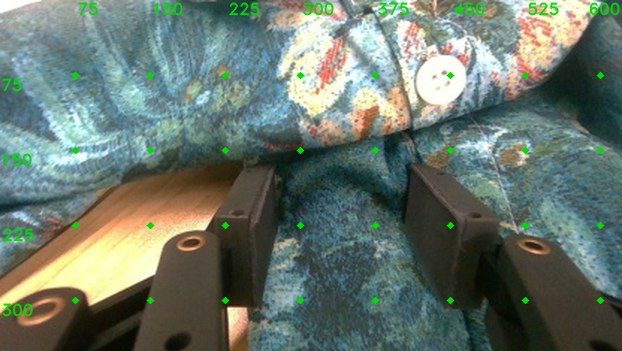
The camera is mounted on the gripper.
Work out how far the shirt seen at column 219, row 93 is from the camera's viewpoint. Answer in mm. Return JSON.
{"result_mm": 118}
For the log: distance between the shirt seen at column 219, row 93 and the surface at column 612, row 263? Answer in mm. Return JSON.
{"result_mm": 130}
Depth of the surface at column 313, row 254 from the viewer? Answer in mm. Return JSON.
{"result_mm": 93}
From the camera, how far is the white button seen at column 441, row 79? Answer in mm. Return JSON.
{"result_mm": 98}
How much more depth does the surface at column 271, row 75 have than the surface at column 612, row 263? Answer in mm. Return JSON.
{"result_mm": 28}
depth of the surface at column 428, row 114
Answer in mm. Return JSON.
{"result_mm": 101}
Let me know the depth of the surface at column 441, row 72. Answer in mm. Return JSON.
{"result_mm": 97}
